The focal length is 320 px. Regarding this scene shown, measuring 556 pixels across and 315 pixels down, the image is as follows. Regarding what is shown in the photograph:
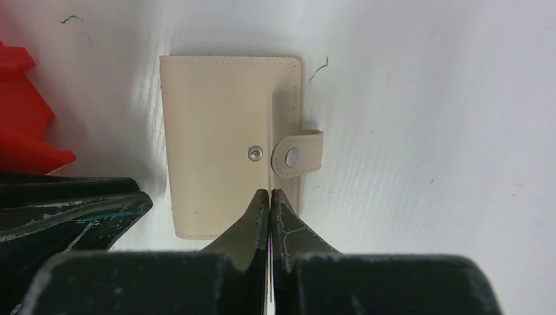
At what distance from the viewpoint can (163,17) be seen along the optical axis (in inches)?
6.49

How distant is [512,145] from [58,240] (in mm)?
264

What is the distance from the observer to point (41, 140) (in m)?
0.157

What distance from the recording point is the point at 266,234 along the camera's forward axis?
93mm

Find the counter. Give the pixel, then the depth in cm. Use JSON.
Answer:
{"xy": [440, 129], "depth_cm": 19.7}

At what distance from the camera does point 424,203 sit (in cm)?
21.1

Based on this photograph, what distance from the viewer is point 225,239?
86 millimetres

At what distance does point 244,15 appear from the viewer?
168 mm

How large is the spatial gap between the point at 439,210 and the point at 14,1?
274 millimetres

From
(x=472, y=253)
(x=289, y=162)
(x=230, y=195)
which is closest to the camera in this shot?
(x=289, y=162)

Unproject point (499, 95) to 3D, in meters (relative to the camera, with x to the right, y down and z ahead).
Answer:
(0.136, -0.038, 0.194)

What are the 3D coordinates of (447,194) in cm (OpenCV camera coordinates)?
(11.3, 2.5, 21.0)

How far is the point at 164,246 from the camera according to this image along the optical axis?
20.2 cm

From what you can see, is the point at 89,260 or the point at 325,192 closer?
the point at 89,260

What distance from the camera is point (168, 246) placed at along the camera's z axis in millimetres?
202

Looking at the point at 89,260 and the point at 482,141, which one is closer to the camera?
the point at 89,260

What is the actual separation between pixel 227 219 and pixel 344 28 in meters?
0.128

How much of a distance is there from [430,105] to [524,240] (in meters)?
0.130
